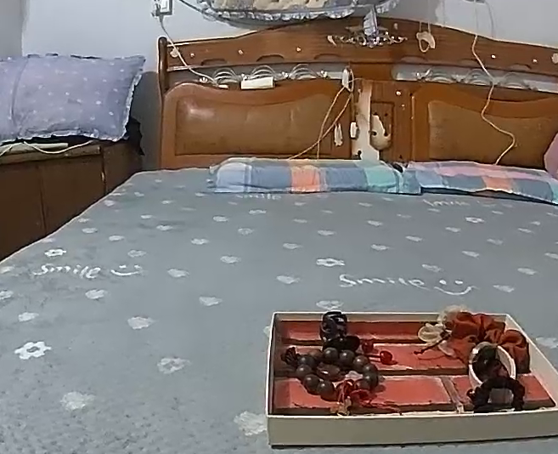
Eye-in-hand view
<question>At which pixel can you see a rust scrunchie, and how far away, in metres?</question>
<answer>(493, 333), 0.62 m</answer>
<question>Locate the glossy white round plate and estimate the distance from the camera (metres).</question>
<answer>There isn't a glossy white round plate in this view.</answer>
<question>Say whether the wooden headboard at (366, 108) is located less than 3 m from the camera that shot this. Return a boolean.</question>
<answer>True</answer>
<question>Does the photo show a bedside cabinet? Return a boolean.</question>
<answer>True</answer>
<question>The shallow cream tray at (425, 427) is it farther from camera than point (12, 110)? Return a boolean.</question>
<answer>False</answer>
